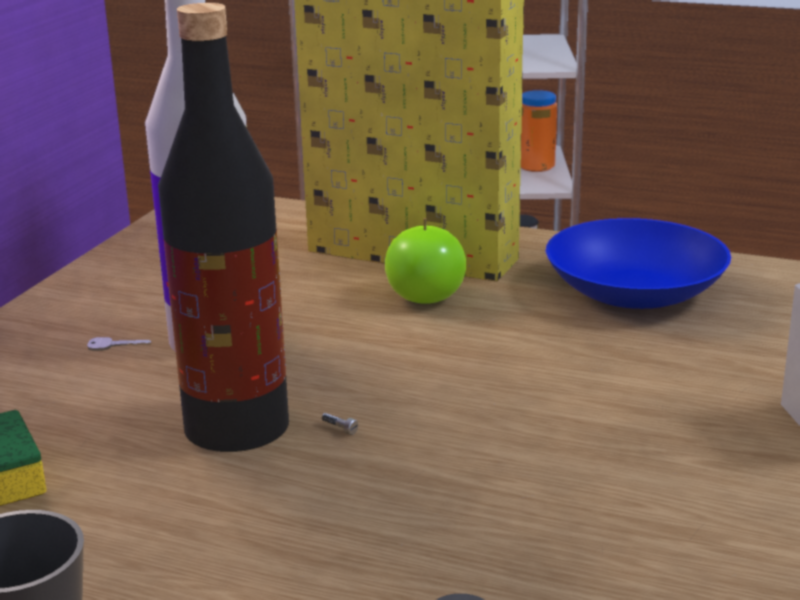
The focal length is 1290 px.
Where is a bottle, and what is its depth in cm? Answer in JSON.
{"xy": [221, 255], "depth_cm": 83.7}
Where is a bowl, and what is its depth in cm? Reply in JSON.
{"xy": [637, 261], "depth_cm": 116.9}
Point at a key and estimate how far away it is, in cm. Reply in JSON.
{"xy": [109, 343], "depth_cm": 105.1}
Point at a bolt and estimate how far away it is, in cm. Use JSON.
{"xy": [344, 424], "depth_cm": 91.2}
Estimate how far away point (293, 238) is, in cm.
125.8
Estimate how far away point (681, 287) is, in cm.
104.6
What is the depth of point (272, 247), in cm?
86.2
